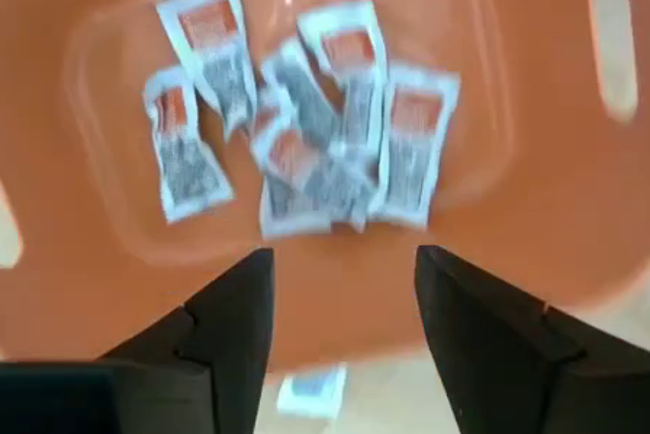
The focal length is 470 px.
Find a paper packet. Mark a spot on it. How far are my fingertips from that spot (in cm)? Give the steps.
Where the fingertips would meet: at (343, 263), depth ≈ 10.9 cm
Paper packet: at (422, 89), depth ≈ 19.2 cm
Ahead = object depth − fingertip depth = 19.2 − 10.9 = 8.3 cm
Right of the fingertips ≈ 4.1 cm
Down from the fingertips ≈ -5.7 cm
Straight-line distance = √(ahead² + right² + down²) = √(8.3² + 4.1² + (-5.7)²) = 10.9 cm
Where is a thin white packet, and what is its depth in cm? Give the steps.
Location: (195, 180)
Opposite edges: (151, 77), (202, 211)
Size in the image = √((202 − 151)² + (211 − 77)²) = 143 px
Physical size ≈ 6.0 cm
Depth = focal length × physical size ÷ size in the image = 470 × 6.0 ÷ 143 = 19.7 cm
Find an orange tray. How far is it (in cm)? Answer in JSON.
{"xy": [10, 41], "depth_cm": 16.5}
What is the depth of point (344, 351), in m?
0.143
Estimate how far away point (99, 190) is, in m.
0.204
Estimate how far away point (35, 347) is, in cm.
15.1
